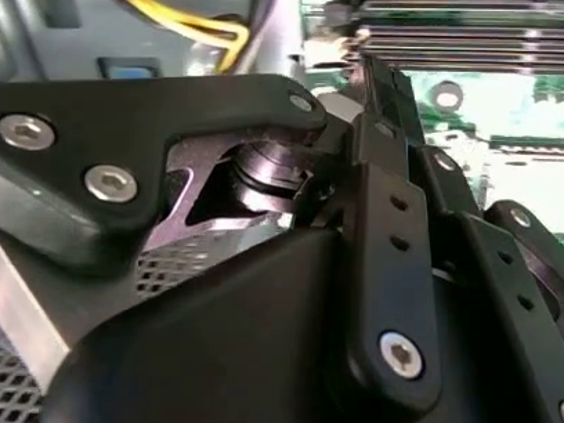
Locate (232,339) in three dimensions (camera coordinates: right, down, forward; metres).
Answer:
(-0.006, 0.016, 0.068)

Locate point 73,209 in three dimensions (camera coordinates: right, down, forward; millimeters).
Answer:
(-26, 0, 72)

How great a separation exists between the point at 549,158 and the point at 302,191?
11.0cm

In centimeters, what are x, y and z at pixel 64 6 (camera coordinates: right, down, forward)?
(-7.9, -7.5, 20.4)

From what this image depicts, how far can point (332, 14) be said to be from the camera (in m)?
0.153

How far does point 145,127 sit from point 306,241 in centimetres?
3.2

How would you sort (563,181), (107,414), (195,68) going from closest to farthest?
(107,414) < (563,181) < (195,68)

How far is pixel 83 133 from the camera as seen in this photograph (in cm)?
8.3

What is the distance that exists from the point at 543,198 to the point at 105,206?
17.0cm

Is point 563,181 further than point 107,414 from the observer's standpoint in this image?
Yes

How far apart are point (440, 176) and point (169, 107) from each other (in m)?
0.064

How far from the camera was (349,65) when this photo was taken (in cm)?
17.3

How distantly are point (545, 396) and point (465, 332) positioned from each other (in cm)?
1.9

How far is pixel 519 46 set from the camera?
0.531 ft

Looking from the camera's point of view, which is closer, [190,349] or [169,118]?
[190,349]

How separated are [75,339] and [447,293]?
61 mm

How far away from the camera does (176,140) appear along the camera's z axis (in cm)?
9.3

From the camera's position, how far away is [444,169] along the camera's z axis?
13.2 cm

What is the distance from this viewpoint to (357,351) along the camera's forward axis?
0.066m

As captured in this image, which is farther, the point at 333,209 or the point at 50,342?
the point at 333,209

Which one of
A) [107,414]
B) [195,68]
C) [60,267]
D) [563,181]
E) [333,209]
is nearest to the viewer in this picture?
[107,414]

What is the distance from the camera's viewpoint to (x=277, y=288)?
0.079m

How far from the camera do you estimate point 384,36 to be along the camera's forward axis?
0.171 m
